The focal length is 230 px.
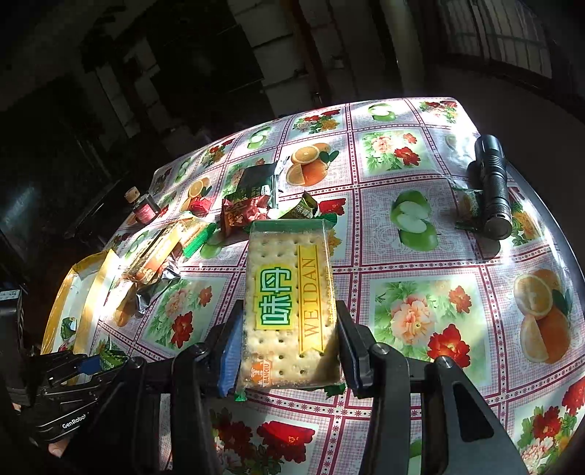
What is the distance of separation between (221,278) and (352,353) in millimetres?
194

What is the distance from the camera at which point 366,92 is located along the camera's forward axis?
1.577m

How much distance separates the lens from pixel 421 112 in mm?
290

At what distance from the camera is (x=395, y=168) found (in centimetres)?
24.9

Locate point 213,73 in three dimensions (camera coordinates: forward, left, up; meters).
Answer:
(1.712, 0.782, 1.778)

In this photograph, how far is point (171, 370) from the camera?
0.204ft

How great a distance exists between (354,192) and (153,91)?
2911mm

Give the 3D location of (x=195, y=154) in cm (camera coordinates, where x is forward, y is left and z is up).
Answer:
(53.2, 25.2, 25.0)

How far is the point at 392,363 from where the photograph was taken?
6.3 centimetres

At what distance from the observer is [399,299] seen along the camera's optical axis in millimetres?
160

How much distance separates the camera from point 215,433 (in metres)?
0.124

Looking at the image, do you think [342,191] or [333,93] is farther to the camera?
[333,93]

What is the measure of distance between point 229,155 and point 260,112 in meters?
2.074

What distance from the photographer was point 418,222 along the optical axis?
0.672 feet

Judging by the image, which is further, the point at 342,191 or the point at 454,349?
the point at 342,191

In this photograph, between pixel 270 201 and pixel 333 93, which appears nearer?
pixel 270 201

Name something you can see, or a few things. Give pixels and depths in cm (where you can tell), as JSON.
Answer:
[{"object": "cracker pack", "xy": [289, 314], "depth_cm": 10.1}, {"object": "black torch", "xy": [492, 186]}, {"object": "worktop", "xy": [421, 263], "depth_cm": 17.4}]
